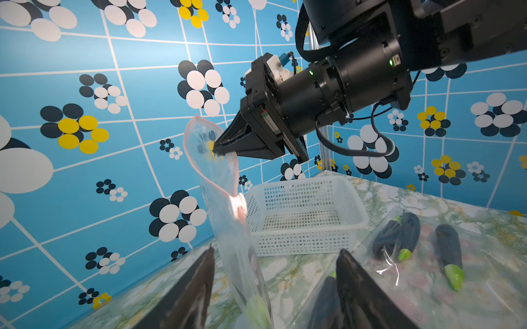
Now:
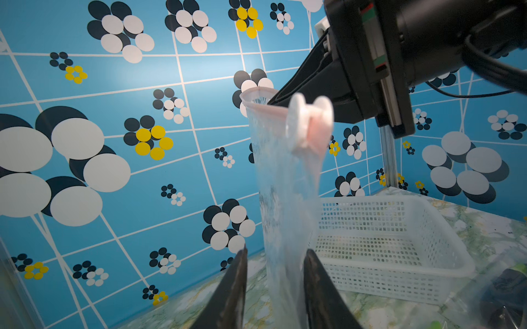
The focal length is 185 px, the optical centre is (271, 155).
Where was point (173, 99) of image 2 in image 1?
[106, 87]
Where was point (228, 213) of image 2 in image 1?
[177, 204]
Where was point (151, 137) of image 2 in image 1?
[80, 129]
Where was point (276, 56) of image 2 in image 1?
[223, 49]
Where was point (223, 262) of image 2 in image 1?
[174, 252]
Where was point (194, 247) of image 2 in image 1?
[140, 242]
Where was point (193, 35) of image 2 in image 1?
[129, 17]
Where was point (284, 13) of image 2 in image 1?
[230, 7]
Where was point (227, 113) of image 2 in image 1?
[172, 104]
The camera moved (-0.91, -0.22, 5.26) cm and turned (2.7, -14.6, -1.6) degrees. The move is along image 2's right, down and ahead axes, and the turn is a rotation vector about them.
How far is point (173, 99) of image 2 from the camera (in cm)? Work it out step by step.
Match in image 1: (106, 87)
Lens distortion: small
Without the rotation = (106, 87) rotated by (-2.7, 14.6, 1.6) degrees = (179, 104)
Parallax in x = 179 − 173 = 6 px, too small to triangulate
Estimated depth ≈ 50.9 cm
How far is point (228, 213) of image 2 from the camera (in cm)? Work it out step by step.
Match in image 1: (177, 204)
Lens distortion: small
Without the rotation = (177, 204) rotated by (-2.7, 14.6, 1.6) degrees = (228, 207)
Parallax in y = 207 − 213 = -6 px, too small to triangulate
Estimated depth ≈ 59.5 cm
